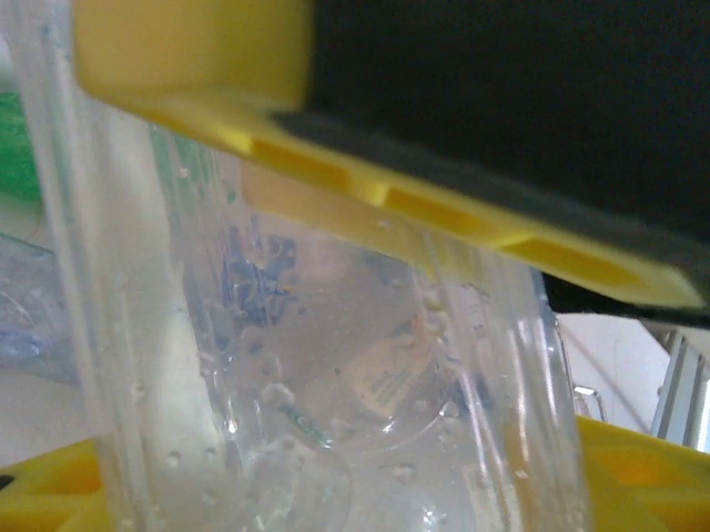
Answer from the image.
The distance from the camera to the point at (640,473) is 6.9cm.
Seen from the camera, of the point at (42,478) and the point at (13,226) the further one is the point at (13,226).
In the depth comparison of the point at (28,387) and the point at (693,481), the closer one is the point at (693,481).
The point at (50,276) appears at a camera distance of 21.9cm.
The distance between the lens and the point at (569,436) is 7.4cm.
